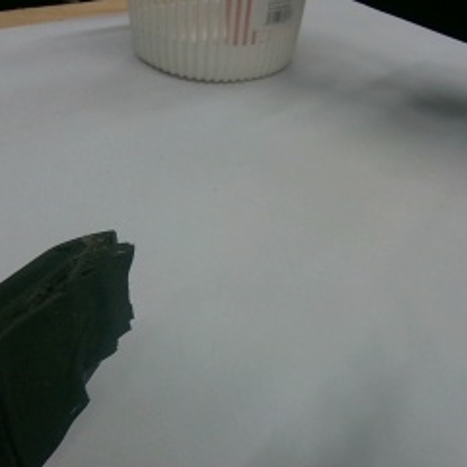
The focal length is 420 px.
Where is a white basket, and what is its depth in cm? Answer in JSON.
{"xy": [207, 39], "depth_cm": 31.7}
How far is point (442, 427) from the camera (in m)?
0.162
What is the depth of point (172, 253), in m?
0.203
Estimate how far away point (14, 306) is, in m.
0.060
